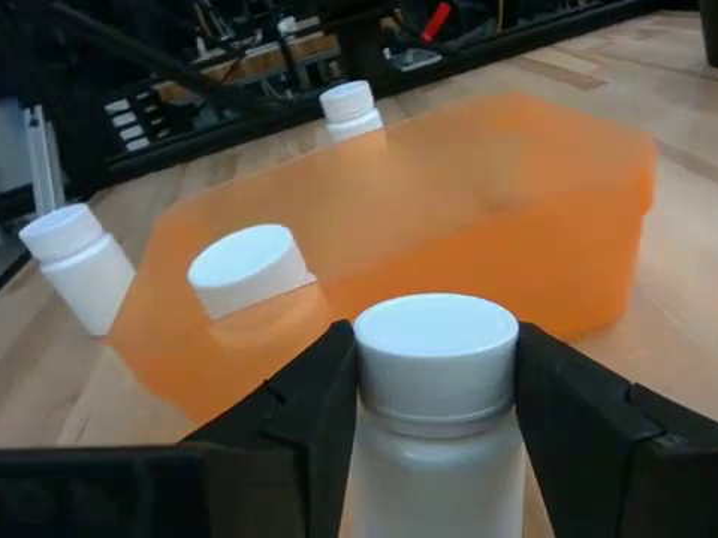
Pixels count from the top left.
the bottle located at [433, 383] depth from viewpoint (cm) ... 9.0
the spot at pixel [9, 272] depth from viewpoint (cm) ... 45.1
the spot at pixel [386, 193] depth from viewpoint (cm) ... 26.0
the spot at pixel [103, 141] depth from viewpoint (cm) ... 63.5
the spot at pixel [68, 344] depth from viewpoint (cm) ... 30.4
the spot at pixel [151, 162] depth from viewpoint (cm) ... 60.7
